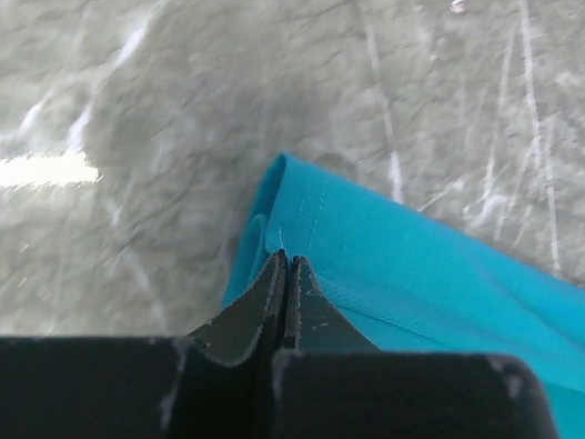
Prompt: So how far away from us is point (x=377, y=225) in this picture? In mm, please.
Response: About 213 mm.

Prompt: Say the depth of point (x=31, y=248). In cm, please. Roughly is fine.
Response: About 17 cm.

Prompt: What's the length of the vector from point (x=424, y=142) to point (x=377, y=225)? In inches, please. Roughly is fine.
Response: About 2 in.

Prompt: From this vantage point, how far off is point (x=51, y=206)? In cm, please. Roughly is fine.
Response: About 17 cm.

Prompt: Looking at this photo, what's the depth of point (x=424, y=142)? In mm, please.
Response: About 220 mm.

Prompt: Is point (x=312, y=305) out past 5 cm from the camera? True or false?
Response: True.

